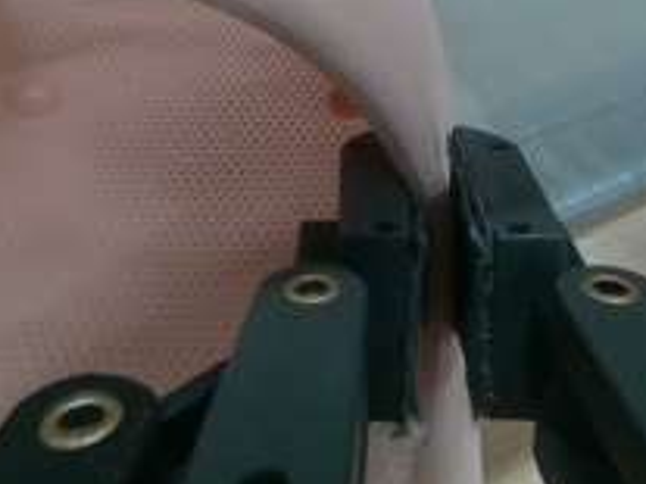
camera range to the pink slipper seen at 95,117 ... 0.163m
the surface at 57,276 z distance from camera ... 0.144m
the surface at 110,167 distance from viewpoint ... 0.157m
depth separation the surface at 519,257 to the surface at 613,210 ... 0.097m
